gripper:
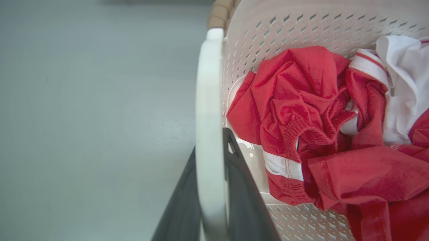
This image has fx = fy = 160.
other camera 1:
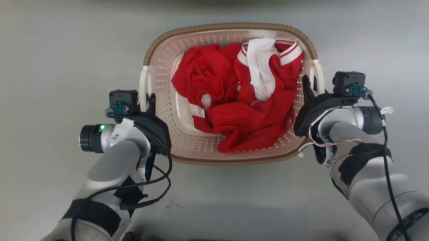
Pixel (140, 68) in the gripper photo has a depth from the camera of 236mm.
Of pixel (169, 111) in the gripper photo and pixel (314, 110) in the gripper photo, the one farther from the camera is pixel (169, 111) in the gripper photo.
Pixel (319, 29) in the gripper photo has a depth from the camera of 147mm.
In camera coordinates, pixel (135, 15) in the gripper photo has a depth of 239mm.
